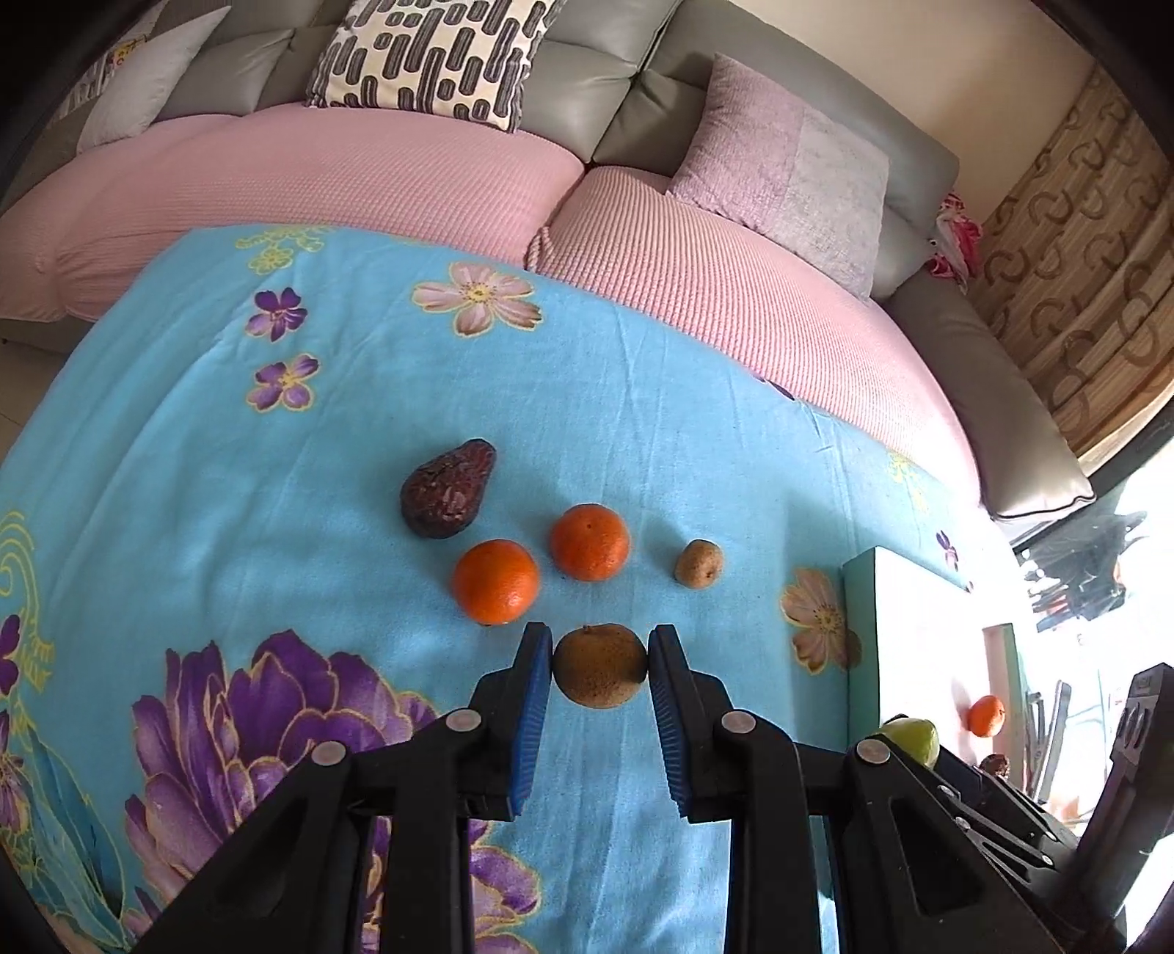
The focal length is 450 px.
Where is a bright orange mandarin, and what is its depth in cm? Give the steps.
Pixel: (495, 577)
Edge pixels: (462, 607), (530, 555)
Size in the image = √((530 − 462)² + (607 − 555)²) = 86 px
Real size ≈ 3.5 cm
Depth = focal length × real size ÷ size in the image = 450 × 3.5 ÷ 86 = 18.3 cm
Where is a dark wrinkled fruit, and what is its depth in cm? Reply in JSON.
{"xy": [442, 494], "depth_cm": 17.8}
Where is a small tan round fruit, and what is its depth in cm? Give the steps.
Pixel: (698, 564)
Edge pixels: (689, 588), (710, 541)
Size in the image = √((710 − 689)² + (588 − 541)²) = 51 px
Real size ≈ 2.6 cm
Depth = focal length × real size ÷ size in the image = 450 × 2.6 ÷ 51 = 22.9 cm
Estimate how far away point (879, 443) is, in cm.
40.3
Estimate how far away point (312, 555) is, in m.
0.165
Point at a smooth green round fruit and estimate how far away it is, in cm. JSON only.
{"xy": [915, 737], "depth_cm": 14.8}
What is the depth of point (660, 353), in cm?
31.4
